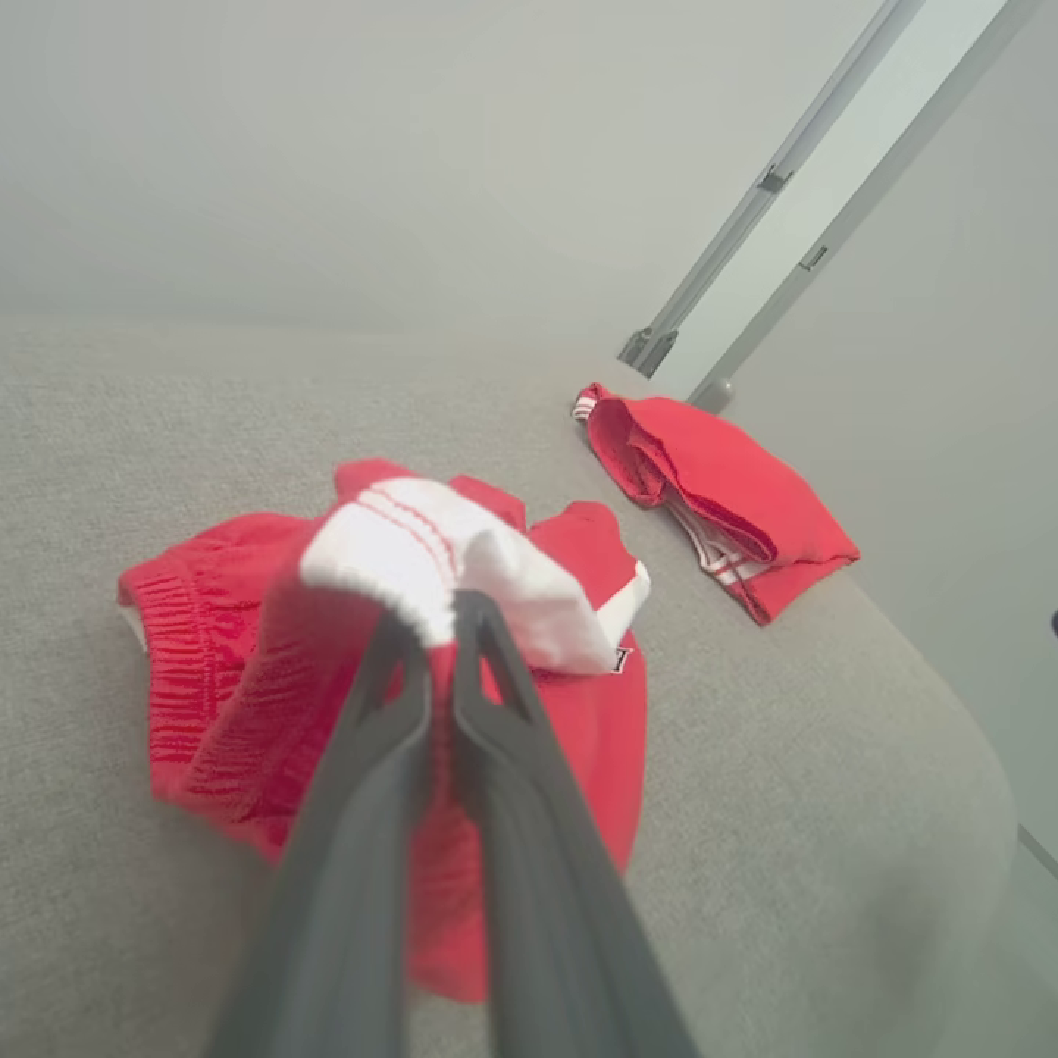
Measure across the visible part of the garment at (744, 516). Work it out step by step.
True size: about 18.3 cm
Edges: (625, 399), (813, 583)
Apparent size = sqrt((813 - 625)^2 + (583 - 399)^2) = 263 px
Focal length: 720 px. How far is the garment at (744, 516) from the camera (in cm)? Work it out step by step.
Depth = focal length * true size / apparent size = 720 * 18.3 / 263 = 50.1 cm
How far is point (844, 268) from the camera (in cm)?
95.4
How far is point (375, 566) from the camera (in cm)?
9.8
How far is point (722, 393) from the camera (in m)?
1.07
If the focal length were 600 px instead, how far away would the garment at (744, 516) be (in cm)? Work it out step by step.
Depth = focal length * true size / apparent size = 600 * 18.3 / 263 = 41.7 cm
